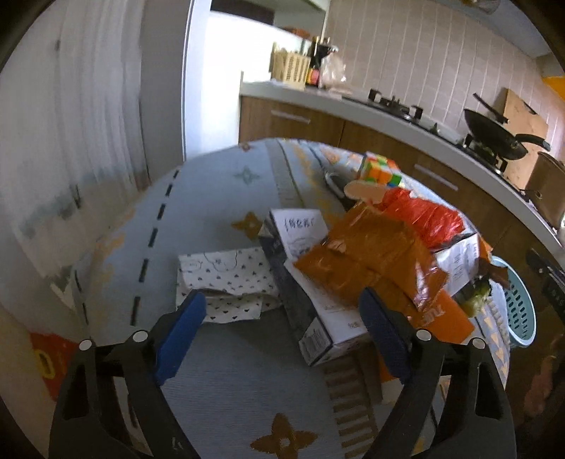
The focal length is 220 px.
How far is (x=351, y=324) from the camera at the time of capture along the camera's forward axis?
4.77 inches

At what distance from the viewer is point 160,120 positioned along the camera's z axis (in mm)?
589

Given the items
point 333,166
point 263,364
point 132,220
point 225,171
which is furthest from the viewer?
point 333,166

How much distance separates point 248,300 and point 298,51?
1.070m

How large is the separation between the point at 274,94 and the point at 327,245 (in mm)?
631

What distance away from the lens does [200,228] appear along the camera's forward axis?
0.212m

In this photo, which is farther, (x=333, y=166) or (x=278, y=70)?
(x=278, y=70)

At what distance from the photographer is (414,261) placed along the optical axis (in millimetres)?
131

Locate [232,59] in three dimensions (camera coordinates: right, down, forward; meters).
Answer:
(-0.164, -0.569, 0.525)

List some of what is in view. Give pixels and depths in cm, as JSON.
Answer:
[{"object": "patterned tablecloth", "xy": [219, 197], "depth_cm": 25.2}, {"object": "crumpled red plastic bag", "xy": [427, 215], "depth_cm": 16.5}, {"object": "spotted paper scrap", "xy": [230, 282], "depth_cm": 17.2}, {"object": "white milk carton", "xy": [311, 282], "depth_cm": 15.0}, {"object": "puzzle cube", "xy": [381, 169], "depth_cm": 28.2}, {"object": "orange wrapper", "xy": [367, 257], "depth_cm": 14.5}]

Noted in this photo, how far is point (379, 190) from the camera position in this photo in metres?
0.240

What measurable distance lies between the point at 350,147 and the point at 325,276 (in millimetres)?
537

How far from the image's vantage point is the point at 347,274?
0.142m

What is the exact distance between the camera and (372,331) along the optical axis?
3.48 inches

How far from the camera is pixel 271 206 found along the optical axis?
25.8 centimetres

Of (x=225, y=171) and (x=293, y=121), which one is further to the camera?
(x=293, y=121)

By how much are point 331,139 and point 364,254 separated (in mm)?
545

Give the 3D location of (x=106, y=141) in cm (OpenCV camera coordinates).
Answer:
(-69.0, -36.4, 58.3)
